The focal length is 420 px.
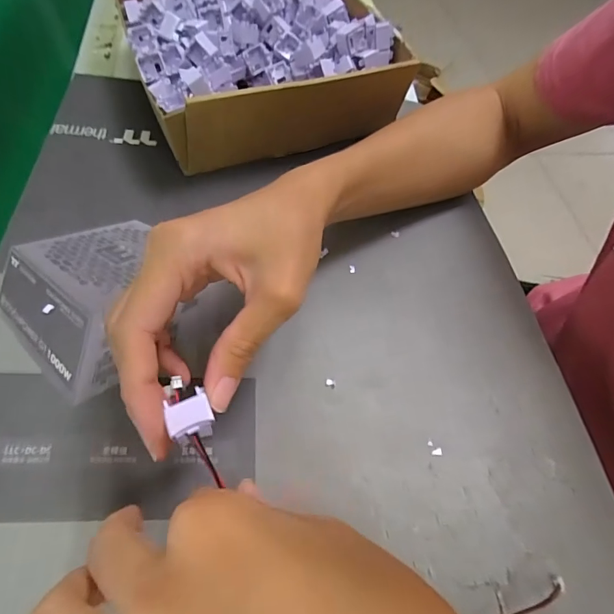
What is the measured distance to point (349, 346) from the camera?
272 mm

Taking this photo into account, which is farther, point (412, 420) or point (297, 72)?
point (297, 72)

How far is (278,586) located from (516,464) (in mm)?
191

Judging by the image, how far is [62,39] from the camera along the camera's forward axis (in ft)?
1.901

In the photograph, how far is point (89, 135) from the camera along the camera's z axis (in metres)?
0.321

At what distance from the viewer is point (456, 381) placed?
0.278 metres

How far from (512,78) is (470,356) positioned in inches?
8.77

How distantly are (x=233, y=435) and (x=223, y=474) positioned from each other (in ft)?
0.065

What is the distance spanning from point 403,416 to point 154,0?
37.1cm

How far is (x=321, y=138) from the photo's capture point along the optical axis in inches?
13.61

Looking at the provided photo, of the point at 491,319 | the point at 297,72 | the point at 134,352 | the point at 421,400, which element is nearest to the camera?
the point at 134,352

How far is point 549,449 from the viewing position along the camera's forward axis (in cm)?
26.5

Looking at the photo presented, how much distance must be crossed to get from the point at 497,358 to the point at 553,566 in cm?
11.1

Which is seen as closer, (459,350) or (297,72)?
(459,350)

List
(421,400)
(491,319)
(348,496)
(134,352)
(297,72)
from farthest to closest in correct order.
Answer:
(297,72) > (491,319) > (421,400) > (348,496) > (134,352)

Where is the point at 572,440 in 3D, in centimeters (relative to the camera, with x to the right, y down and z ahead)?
(15.5, 7.6, 27.4)

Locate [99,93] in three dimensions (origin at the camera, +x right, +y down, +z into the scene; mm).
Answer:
(-192, -198, 357)

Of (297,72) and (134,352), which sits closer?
(134,352)

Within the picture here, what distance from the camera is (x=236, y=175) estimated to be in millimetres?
331

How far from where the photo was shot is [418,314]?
0.291 m

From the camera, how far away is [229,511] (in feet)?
0.412

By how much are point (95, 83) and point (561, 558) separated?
0.476 metres

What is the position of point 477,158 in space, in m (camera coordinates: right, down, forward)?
(0.130, -0.116, 0.327)
